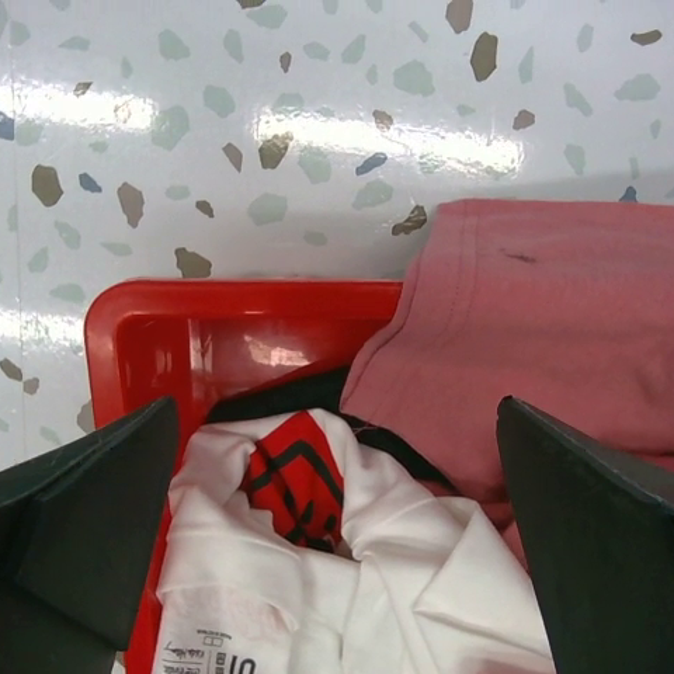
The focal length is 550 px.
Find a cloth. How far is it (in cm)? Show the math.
Position in the image: (431, 596)
Endpoints: (169, 542), (501, 542)
Apparent size = 501 - 169 = 332 px
Physical size: about 14.8 cm
Distance = focal length * physical size / apparent size = 550 * 14.8 / 332 = 24.5 cm
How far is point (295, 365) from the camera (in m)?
0.283
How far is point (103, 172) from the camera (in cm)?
26.1
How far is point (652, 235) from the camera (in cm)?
22.0
